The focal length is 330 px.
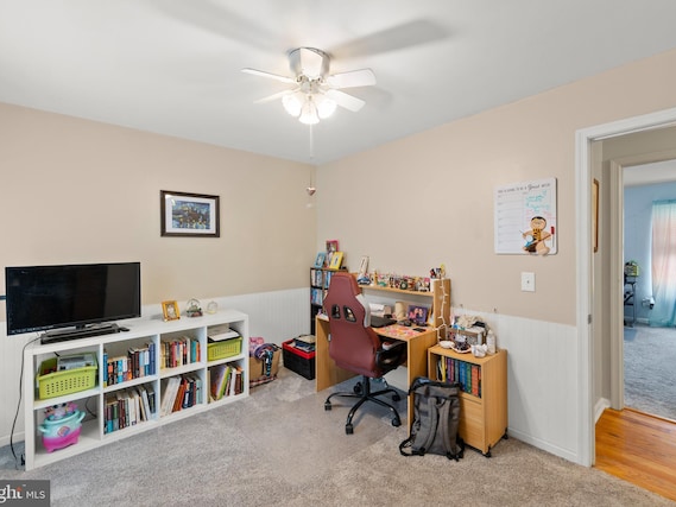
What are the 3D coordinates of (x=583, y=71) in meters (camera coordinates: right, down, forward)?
(1.47, -1.09, 1.94)

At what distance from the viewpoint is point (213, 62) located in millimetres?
1897

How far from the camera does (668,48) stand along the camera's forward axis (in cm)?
169

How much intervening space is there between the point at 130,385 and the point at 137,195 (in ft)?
5.20

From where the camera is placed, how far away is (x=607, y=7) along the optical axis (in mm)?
1417

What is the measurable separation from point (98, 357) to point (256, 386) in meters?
1.36

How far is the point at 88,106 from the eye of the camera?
2501 mm

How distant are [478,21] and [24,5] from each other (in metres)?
1.98

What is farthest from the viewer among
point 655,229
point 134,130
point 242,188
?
point 655,229

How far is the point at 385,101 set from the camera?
2.38 m

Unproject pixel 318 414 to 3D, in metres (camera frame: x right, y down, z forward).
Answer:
(-0.15, 1.32, 2.74)

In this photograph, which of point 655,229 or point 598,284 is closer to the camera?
point 598,284

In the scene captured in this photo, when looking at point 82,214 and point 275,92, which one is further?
point 82,214

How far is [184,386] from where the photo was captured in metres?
2.81

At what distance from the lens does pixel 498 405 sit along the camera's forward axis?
7.53ft

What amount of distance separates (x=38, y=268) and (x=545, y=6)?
10.8 ft

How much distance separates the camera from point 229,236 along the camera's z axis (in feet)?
11.7

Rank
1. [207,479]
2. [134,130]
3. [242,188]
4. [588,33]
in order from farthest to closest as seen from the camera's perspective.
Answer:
[242,188] > [134,130] > [207,479] > [588,33]

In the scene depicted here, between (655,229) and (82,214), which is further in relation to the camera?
(655,229)

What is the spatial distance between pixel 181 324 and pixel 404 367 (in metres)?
2.02

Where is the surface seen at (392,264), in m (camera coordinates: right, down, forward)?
(0.55, 0.11, 3.30)

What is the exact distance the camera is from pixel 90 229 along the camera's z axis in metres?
2.78

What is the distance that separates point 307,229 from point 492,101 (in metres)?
2.52
